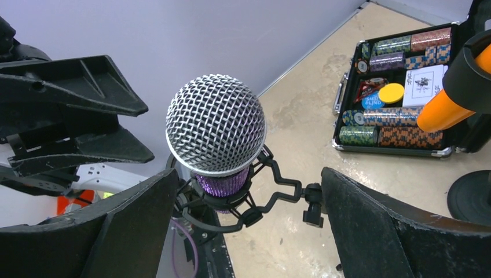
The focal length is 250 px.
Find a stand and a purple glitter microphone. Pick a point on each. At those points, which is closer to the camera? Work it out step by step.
Stand: pixel (469, 192), depth ≈ 39.1 cm
Purple glitter microphone: pixel (215, 123), depth ≈ 11.1 cm
Comparison: 11.1 < 39.1
Closer to the camera: purple glitter microphone
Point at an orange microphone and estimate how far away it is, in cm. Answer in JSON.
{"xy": [442, 114], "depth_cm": 22.5}
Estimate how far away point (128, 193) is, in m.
0.10
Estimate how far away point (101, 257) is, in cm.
7.4
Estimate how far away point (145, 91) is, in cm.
74.8
